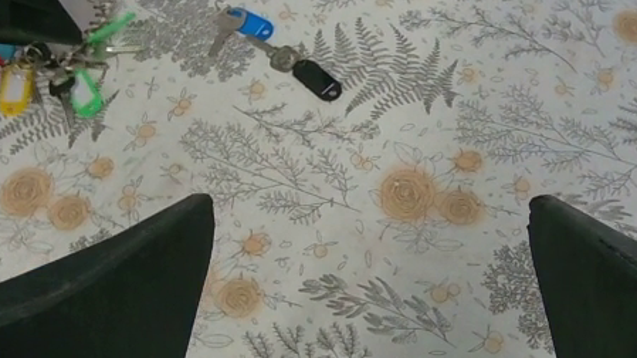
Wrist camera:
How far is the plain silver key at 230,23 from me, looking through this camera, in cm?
48.7
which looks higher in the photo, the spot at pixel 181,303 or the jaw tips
the jaw tips
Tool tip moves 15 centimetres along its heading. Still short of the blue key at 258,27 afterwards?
yes
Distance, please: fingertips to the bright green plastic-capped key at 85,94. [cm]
38.5
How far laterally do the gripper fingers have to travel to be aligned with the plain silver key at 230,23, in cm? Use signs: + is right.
-12.5
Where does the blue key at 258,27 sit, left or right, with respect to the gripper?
left
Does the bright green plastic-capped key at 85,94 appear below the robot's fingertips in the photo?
no
